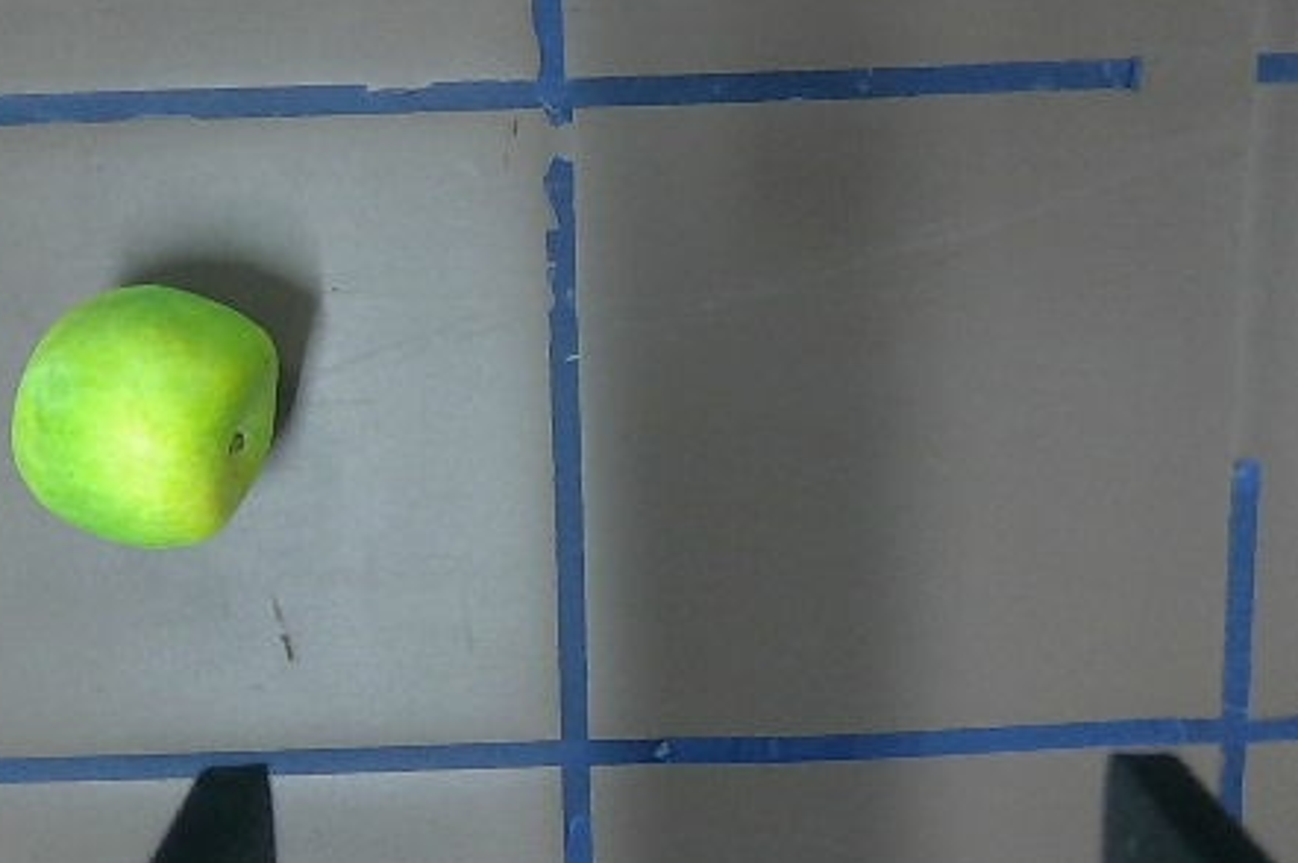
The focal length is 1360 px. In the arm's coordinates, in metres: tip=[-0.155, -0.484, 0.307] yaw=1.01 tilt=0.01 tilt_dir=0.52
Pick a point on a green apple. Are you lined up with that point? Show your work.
Green apple: at (145, 403)
Where the gripper would land: (606, 357)
Error right in the picture: about -0.138 m
Error up in the picture: about 0.000 m
Picture right, in the arm's axes = (cos(yaw), sin(yaw)) = (cos(1.01), sin(1.01)) = (0.532, 0.847)
Picture up, in the arm's axes = (-sin(yaw), cos(yaw)) = (-0.847, 0.532)
Move = error right * picture right + error up * picture up = -0.138 * (0.532, 0.847) + 0.000 * (-0.847, 0.532) = (-0.073, -0.117) m
Target = tip + move = (-0.155, -0.484) + (-0.073, -0.117) = (-0.228, -0.601) m
Length of the move = sqrt((-0.073)^2 + (-0.117)^2) = 0.138 m
Lined up (within 0.02 m)? 0.138 >= 0.02, so no
